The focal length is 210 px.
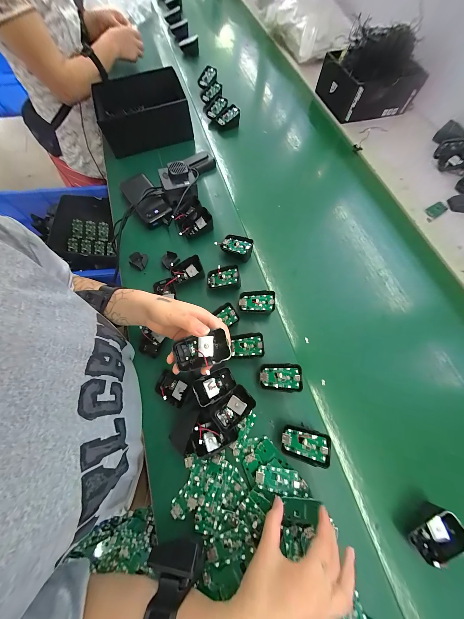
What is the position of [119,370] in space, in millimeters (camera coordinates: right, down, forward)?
(-154, 84, 283)

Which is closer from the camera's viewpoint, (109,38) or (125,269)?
(125,269)

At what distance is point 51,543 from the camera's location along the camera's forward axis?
161mm

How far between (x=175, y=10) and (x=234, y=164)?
0.60 meters

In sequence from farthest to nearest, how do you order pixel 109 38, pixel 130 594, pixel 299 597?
pixel 109 38 > pixel 130 594 > pixel 299 597

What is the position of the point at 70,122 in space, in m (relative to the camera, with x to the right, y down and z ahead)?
(-0.585, -0.675, 0.742)

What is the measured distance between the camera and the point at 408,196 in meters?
0.54

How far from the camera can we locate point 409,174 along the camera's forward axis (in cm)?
56.9

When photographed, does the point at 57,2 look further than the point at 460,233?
Yes

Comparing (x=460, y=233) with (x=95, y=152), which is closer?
(x=460, y=233)

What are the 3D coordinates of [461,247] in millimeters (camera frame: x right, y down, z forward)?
(541, -145, 484)

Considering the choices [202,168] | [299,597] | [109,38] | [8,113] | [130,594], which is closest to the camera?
[299,597]

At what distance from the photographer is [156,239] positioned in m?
0.48

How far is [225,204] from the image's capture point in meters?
0.52

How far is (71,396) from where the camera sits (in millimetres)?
200

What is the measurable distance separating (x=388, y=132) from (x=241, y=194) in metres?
0.85

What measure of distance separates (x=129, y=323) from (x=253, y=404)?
236 mm

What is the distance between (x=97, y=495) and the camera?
7.83 inches

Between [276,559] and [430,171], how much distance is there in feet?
3.01

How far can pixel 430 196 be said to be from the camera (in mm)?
540

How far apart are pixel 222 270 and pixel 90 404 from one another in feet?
0.99

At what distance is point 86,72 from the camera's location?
2.034 ft

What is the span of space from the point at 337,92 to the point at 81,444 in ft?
3.34
